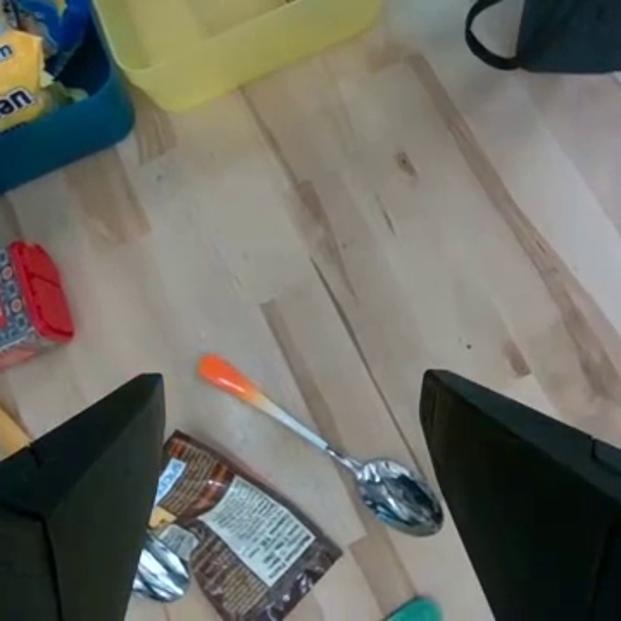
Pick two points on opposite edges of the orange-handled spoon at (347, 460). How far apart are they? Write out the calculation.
Real span ≈ 17.1 cm
Opposite edges: (202, 357), (439, 526)
Apparent span = √((439 - 202)² + (526 - 357)²) = 291 px
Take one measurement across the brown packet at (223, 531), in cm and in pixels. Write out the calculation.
Real span ≈ 6.5 cm
Opposite edges: (192, 566), (265, 486)
Apparent span = √((265 - 192)² + (566 - 486)²) = 108 px
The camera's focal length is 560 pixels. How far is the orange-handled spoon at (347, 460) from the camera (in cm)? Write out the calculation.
Depth = focal length × real span / apparent span = 560 × 17.1 / 291 = 32.9 cm
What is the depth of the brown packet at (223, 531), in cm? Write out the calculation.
Depth = focal length × real span / apparent span = 560 × 6.5 / 108 = 33.7 cm
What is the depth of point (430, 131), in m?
0.371
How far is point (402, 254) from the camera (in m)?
0.359
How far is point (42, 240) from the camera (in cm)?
39.9
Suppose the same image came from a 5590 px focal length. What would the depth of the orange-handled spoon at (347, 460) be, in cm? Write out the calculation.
Depth = focal length × real span / apparent span = 5590 × 17.1 / 291 = 328.5 cm
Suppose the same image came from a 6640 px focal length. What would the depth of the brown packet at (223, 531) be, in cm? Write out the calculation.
Depth = focal length × real span / apparent span = 6640 × 6.5 / 108 = 399.6 cm
